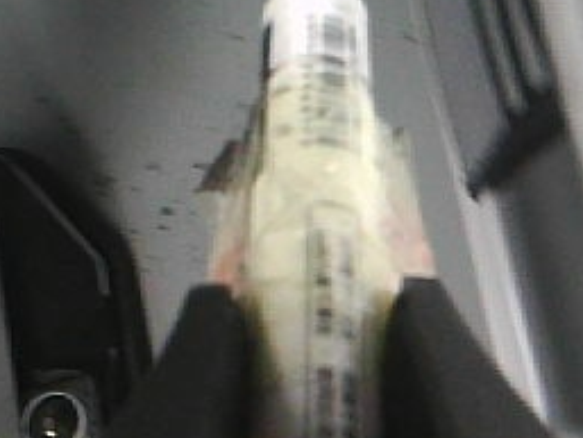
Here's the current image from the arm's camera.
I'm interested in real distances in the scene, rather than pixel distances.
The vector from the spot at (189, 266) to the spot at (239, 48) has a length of 23.5 cm.
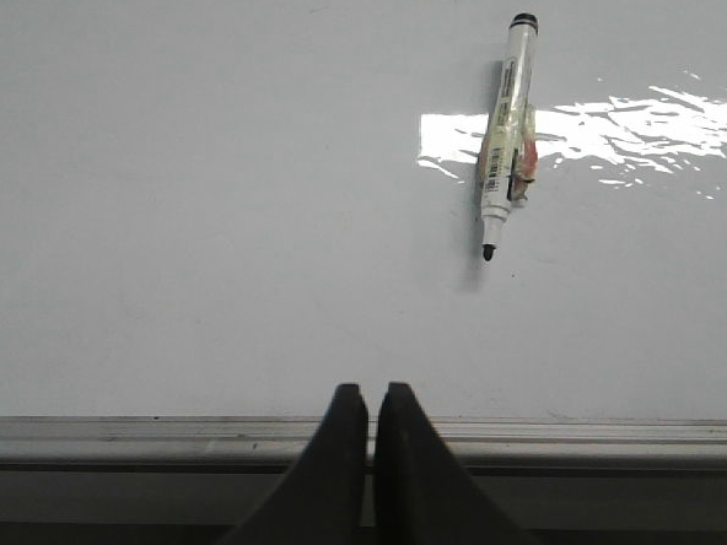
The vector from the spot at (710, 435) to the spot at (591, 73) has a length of 19.7 cm.
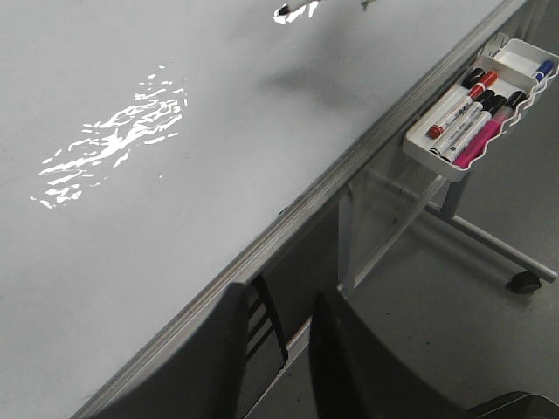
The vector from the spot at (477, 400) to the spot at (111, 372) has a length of 97.8 cm.
